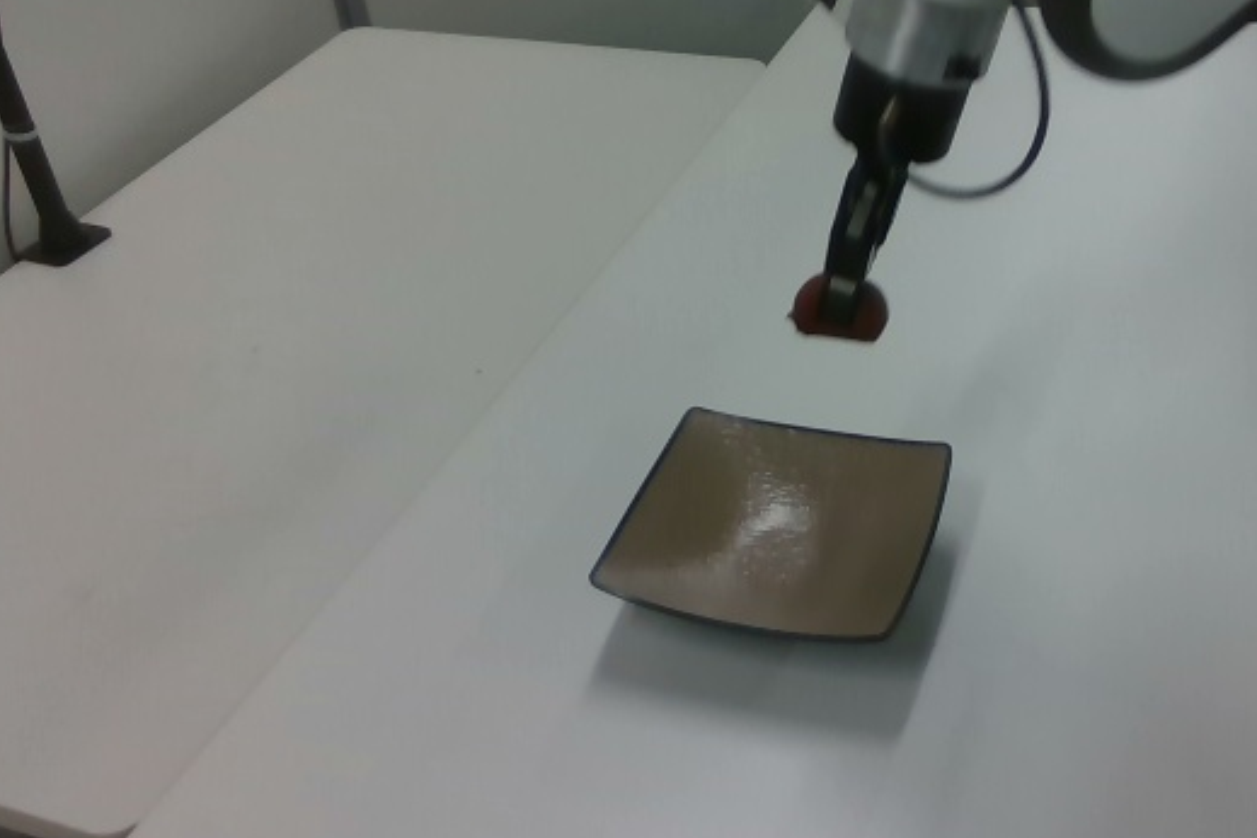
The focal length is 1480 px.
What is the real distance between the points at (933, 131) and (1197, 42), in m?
0.177
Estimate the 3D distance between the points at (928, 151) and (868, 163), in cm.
3.6
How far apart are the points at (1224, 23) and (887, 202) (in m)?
0.241
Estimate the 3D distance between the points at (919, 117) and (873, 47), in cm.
5.0
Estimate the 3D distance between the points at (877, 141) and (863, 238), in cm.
5.7
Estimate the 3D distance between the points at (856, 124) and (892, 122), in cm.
2.4
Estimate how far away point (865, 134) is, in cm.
87.0
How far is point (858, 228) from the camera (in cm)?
87.5
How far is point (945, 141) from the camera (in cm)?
88.1
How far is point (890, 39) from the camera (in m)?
0.830
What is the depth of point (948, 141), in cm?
88.3
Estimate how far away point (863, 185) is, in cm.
88.5
